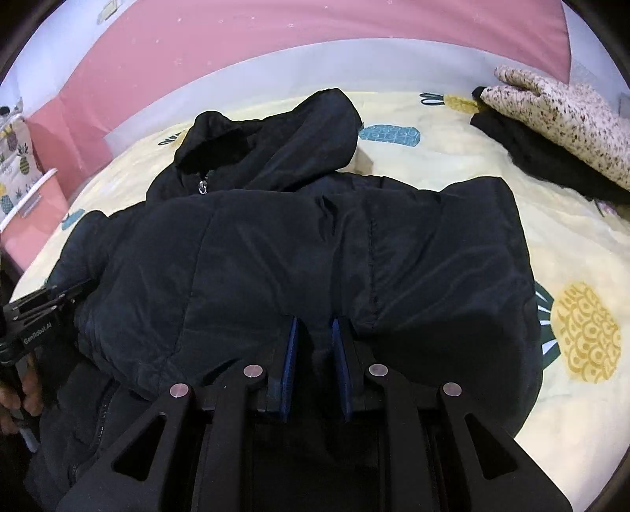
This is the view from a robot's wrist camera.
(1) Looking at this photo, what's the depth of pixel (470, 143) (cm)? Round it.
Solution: The camera is separated from pixel (470, 143) by 30 centimetres.
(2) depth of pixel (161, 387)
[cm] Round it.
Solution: The image puts pixel (161, 387) at a depth of 10 centimetres.
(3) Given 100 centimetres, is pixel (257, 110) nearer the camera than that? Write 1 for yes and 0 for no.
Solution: 1
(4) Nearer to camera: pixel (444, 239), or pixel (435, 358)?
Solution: Between pixel (435, 358) and pixel (444, 239), the nearer to the camera turns out to be pixel (435, 358).
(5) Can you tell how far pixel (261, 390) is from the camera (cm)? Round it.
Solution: By my estimate, pixel (261, 390) is 7 centimetres from the camera.
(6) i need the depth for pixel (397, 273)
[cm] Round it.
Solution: By my estimate, pixel (397, 273) is 11 centimetres from the camera.
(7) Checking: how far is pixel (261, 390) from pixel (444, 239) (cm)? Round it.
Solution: Pixel (261, 390) and pixel (444, 239) sit about 11 centimetres from each other.
